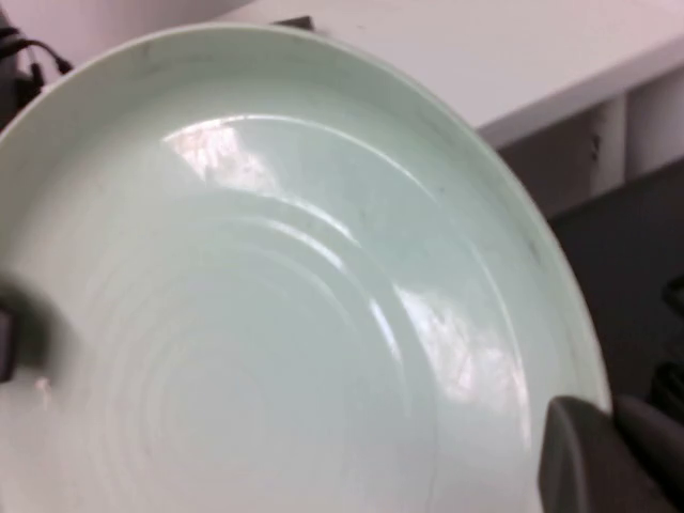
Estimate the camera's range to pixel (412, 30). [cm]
Around 86.6 cm.
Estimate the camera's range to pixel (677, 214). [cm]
Around 61.8 cm.
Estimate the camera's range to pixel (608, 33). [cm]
Around 74.3 cm.
